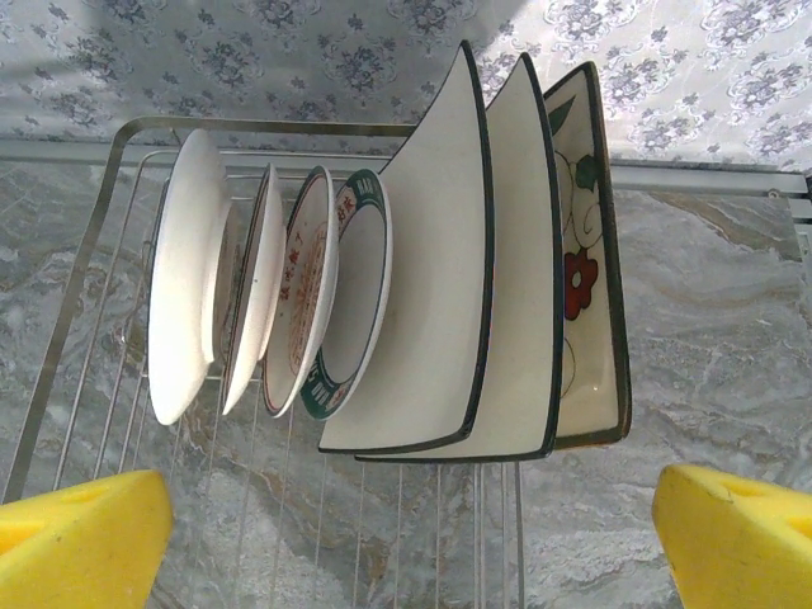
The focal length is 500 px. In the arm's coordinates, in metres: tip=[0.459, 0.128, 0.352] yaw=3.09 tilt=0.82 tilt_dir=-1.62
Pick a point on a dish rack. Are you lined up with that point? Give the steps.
Dish rack: pixel (89, 254)
Spot straight below the gripper: (415, 500)
Error right in the image ≈ -0.235 m
Error up in the image ≈ 0.171 m
Image right, in the arm's axes = (cos(yaw), sin(yaw)) = (cos(3.09), sin(3.09)) = (-0.999, 0.052)
Image up, in the arm's axes = (-sin(yaw), cos(yaw)) = (-0.052, -0.999)
Move = error right × image right + error up × image up = -0.235 × (-0.999, 0.052) + 0.171 × (-0.052, -0.999) = (0.226, -0.183) m
Target = tip + move = (0.459, 0.128) + (0.226, -0.183) = (0.685, -0.055) m
Distance to move = √(0.226² + (-0.183)²) = 0.291 m
Lined up (within 0.02 m)? 0.291 ≥ 0.02, so no
